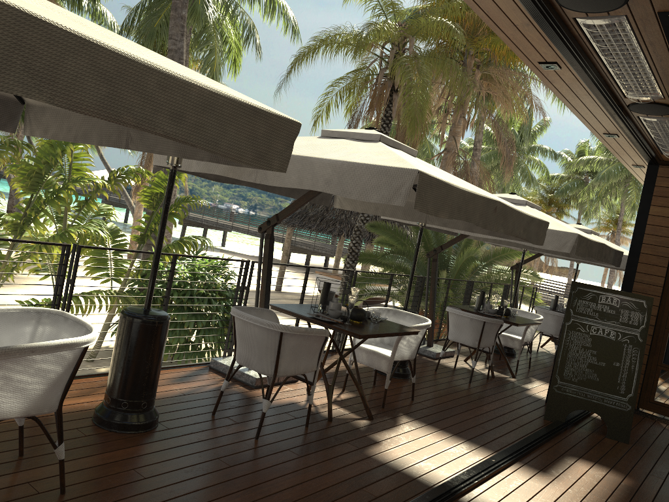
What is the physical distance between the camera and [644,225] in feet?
22.9

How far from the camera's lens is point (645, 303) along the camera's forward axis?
5.75 meters

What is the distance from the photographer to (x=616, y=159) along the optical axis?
147ft

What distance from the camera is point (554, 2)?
130 inches

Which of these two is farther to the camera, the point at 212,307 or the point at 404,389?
the point at 212,307

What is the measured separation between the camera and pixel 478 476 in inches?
152

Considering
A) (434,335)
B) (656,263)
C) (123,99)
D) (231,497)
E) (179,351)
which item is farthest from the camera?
(434,335)

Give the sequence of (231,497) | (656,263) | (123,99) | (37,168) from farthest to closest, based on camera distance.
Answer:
1. (37,168)
2. (656,263)
3. (231,497)
4. (123,99)

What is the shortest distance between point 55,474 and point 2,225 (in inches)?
281

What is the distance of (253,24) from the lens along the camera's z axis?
2294cm

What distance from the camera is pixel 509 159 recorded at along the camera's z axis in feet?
52.3

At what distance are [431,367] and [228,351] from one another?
275 centimetres

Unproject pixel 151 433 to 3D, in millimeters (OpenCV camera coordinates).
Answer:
(-1138, 1203, 3611)

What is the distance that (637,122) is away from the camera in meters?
5.44

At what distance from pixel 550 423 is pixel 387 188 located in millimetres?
3511

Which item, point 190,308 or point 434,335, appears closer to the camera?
point 190,308

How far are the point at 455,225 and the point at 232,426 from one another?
111 inches

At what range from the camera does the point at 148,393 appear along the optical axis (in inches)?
142

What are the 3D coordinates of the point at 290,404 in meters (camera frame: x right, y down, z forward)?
(-0.36, 1.32, 4.67)

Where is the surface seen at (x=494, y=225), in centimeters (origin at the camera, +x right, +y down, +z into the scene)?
(113, -10, 407)

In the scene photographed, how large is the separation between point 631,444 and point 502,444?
1654mm

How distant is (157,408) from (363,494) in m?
1.57
